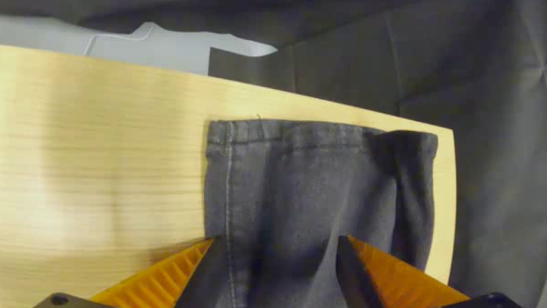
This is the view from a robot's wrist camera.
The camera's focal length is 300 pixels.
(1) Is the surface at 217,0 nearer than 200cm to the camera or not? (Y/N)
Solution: Y.
